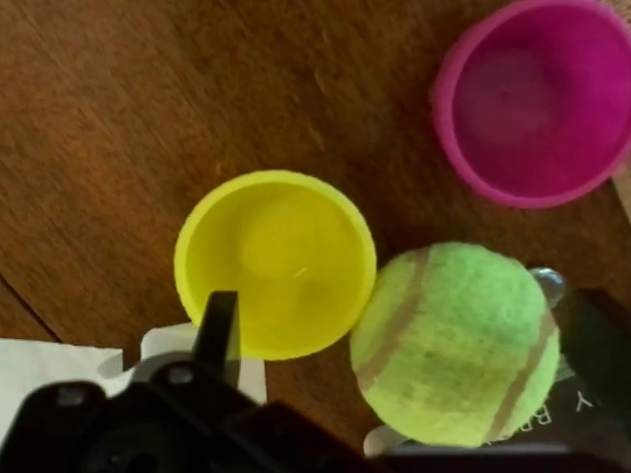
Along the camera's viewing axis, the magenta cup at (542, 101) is 20.4 cm out.
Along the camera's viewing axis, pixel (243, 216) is 20.3 cm out.
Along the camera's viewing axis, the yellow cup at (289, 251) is 21.2 cm out.
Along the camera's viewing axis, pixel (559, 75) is 19.9 cm out.
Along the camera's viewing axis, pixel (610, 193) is 22.1 cm out.
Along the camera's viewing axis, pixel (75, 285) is 21.2 cm out.
